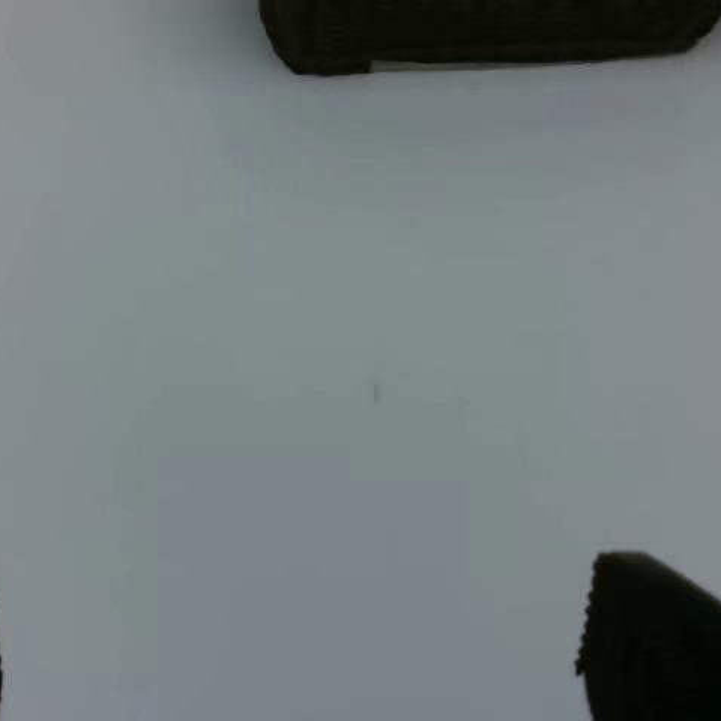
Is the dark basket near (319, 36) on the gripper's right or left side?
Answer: right
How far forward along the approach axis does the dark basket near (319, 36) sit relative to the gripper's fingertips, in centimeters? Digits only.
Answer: 43.0
